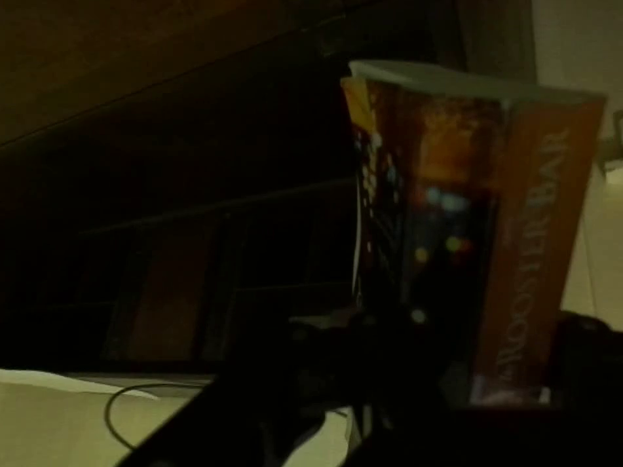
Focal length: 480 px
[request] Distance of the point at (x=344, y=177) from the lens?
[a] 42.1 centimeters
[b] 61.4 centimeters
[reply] b
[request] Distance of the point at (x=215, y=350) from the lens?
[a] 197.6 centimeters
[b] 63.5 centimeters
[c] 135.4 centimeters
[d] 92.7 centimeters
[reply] b
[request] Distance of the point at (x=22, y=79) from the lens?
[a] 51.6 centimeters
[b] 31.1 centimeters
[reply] a
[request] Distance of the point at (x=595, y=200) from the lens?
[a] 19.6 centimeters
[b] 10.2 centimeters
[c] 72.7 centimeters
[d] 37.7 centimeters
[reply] c
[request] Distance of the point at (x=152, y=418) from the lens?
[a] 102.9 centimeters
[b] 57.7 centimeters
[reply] a
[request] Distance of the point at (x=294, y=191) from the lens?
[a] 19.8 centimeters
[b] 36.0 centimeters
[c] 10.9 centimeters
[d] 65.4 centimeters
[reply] d
